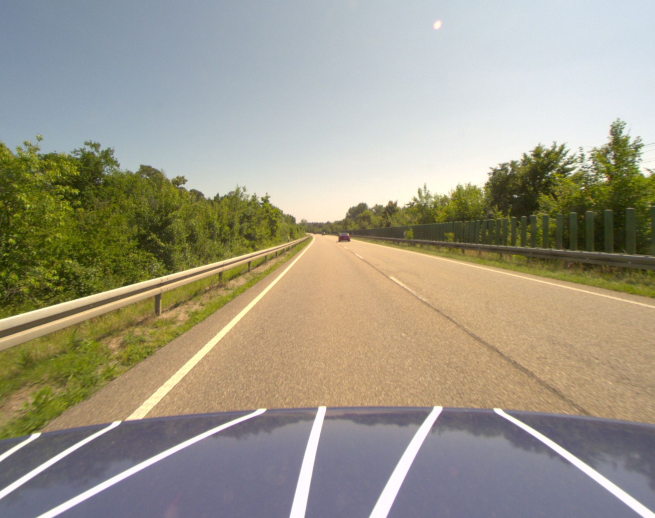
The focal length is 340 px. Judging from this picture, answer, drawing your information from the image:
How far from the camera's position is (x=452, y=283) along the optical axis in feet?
34.0

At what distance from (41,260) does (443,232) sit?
20.2m

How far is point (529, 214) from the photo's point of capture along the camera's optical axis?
23767 millimetres

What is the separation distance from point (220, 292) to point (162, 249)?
4.62 m

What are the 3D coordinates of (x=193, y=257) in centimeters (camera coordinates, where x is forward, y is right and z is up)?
(1625, -641, 9)

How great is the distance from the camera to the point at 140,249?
1476cm

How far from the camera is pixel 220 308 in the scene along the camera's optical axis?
7894 mm

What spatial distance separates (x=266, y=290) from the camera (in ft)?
33.5

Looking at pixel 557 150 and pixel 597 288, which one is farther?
pixel 557 150

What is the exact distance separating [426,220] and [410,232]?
637 cm

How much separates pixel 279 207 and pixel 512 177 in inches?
1061

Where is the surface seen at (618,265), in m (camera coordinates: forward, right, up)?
(8.83, 7.38, -0.14)

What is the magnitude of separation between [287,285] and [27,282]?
7.31 metres

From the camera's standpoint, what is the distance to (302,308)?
25.2ft

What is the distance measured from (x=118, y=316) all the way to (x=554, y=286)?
10.4 metres

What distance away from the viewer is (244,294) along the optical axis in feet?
32.4

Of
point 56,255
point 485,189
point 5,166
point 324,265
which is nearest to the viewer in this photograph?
point 5,166

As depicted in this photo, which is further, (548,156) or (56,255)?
(548,156)

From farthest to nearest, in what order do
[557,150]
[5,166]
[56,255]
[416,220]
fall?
[416,220] > [557,150] > [56,255] > [5,166]

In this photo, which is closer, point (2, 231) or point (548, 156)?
point (2, 231)

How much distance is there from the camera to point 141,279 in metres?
12.6

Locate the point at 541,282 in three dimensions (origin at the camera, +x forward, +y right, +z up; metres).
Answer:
(10.12, 6.21, -0.67)

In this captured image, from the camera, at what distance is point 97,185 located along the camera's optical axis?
42.4 metres
